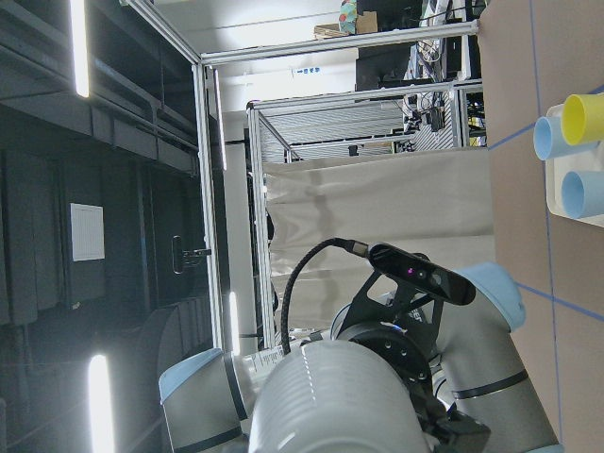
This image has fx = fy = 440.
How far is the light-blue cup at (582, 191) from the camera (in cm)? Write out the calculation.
Real span ≈ 7.0 cm
Edges: (582, 171), (582, 217)
Apparent span = 217 - 171 = 46 px
Depth = focal length × real span / apparent span = 440 × 7.0 / 46 = 67.0 cm
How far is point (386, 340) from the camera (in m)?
0.333
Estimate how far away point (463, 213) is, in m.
1.901
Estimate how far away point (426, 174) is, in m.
1.917
